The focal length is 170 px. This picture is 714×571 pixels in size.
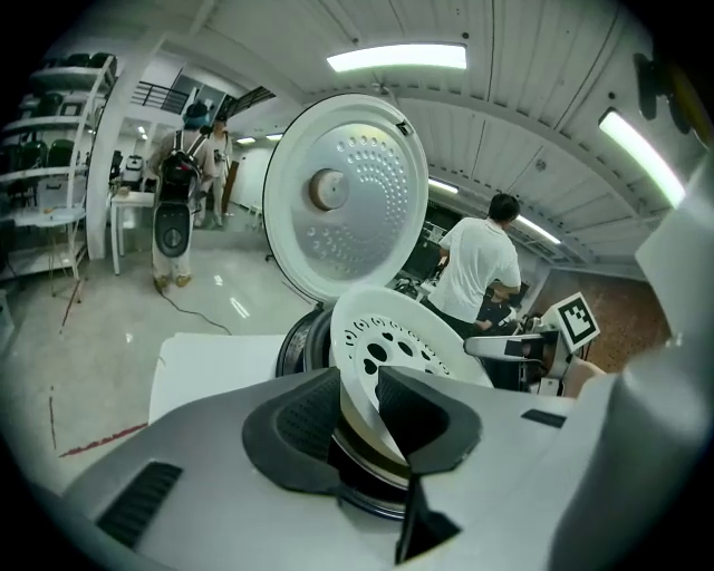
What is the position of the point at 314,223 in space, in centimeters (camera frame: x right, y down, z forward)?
(-4.7, -6.5, 17.0)

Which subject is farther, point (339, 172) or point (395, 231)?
point (395, 231)

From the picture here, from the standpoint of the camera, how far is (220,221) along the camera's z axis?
7.650 feet

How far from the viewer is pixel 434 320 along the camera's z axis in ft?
0.671

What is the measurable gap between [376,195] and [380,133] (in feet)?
0.262

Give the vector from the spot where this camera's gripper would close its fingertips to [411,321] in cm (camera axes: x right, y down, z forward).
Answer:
(5.8, -0.7, 9.2)

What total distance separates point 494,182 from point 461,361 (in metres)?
3.651

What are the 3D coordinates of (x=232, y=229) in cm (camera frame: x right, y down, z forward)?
(-216.5, -96.4, 243.9)

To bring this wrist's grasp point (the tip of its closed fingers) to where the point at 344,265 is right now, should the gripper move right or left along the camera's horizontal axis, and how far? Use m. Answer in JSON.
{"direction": "left", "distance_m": 0.027}

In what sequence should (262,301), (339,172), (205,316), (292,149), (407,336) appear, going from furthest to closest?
(262,301)
(205,316)
(407,336)
(339,172)
(292,149)

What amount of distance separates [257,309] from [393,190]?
1.687 metres

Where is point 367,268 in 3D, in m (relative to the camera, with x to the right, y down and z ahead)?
(0.015, -0.027, 0.266)

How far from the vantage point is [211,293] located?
4.434 feet

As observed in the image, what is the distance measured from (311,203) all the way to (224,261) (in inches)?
99.53

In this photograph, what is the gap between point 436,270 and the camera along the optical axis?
7.072 feet

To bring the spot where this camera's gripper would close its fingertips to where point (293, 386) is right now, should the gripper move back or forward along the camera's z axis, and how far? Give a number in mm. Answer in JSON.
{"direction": "back", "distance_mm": 37}

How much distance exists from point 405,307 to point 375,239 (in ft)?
0.372

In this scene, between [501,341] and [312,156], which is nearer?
[312,156]

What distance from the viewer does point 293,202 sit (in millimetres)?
142

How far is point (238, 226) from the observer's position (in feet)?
9.001

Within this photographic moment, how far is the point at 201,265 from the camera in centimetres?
161.6

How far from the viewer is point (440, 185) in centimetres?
270.6

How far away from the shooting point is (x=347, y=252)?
222 mm

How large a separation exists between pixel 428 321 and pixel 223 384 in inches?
14.41

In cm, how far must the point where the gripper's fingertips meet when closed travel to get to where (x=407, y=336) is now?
9.9

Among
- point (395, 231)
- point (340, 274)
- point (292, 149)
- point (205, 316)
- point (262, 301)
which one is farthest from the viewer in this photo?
point (262, 301)
